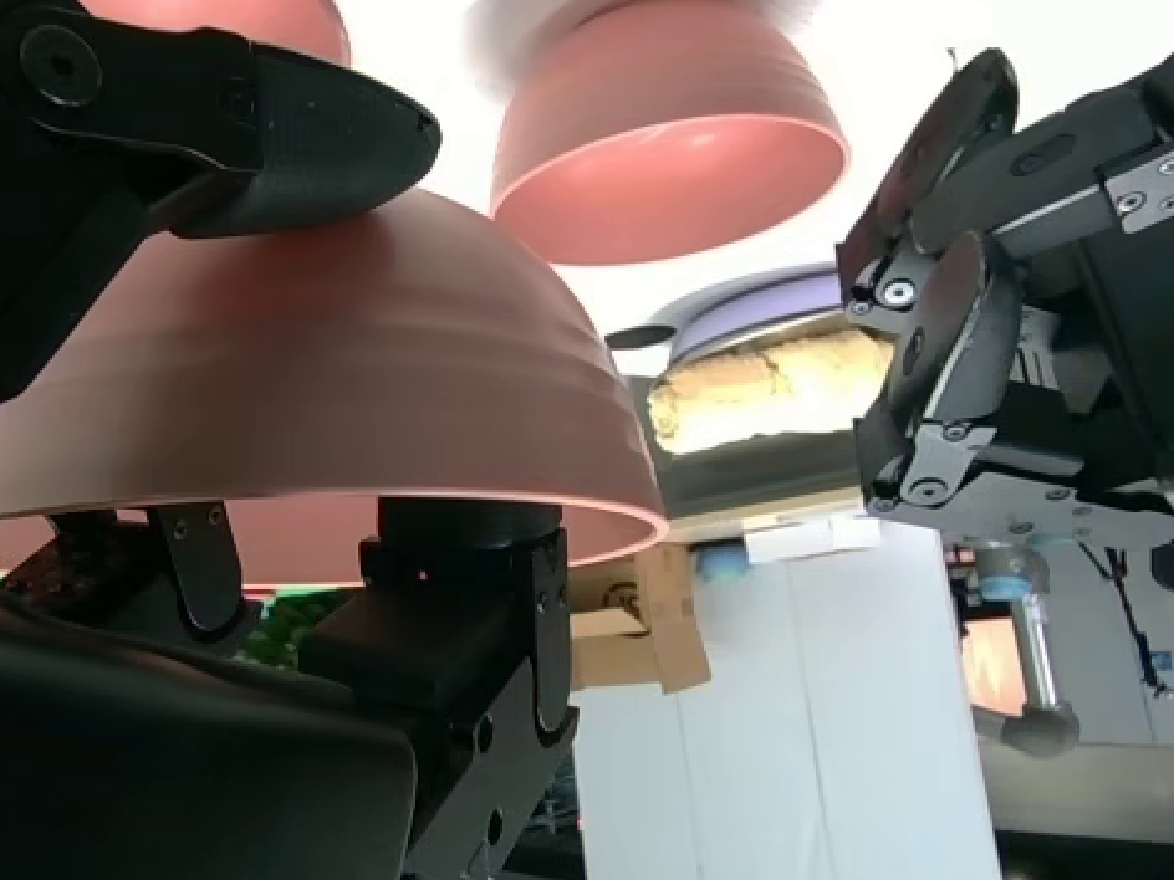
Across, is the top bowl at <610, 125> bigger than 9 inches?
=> no
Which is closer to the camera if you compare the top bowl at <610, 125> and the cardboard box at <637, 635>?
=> the top bowl
